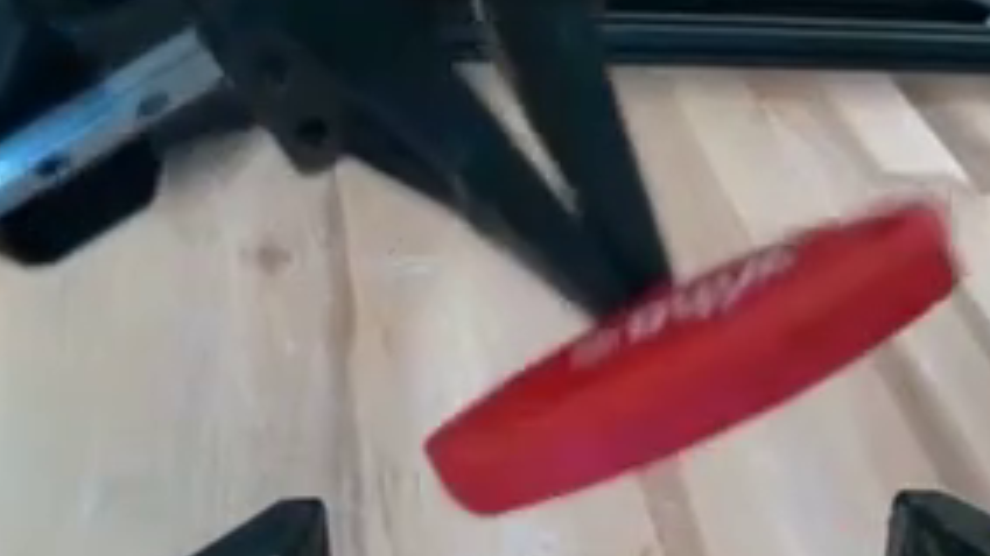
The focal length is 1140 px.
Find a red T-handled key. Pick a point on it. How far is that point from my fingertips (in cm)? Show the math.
Where the fingertips would meet: pixel (608, 554), depth ≈ 10.9 cm
Red T-handled key: pixel (732, 337), depth ≈ 14.4 cm
Forward = object depth - fingertip depth = 14.4 - 10.9 = 3.5 cm
Right of the fingertips ≈ 1.9 cm
Down from the fingertips ≈ -2.2 cm
Total distance = √(forward² + right² + down²) = √(3.5² + 1.9² + (-2.2)²) = 4.5 cm
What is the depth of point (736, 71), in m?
0.604
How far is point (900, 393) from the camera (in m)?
0.435
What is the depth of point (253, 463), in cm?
37.3
